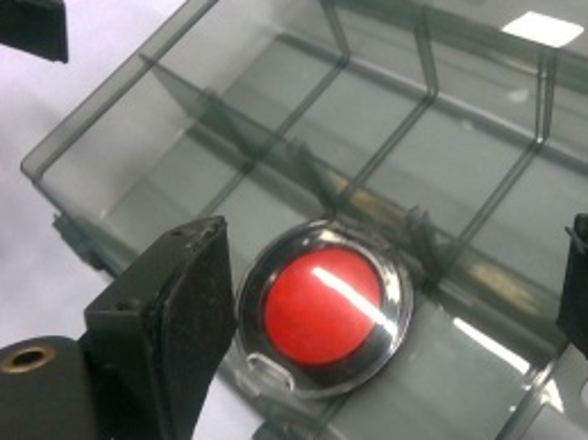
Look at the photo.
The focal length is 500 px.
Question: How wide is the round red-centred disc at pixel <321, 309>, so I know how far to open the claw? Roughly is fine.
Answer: 0.04 m

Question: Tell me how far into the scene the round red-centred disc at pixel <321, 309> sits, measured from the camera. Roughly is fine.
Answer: 0.16 m

